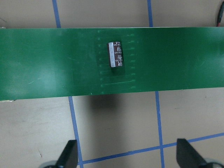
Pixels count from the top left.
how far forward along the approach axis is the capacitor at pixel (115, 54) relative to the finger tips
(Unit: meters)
I'd say 0.209 meters.
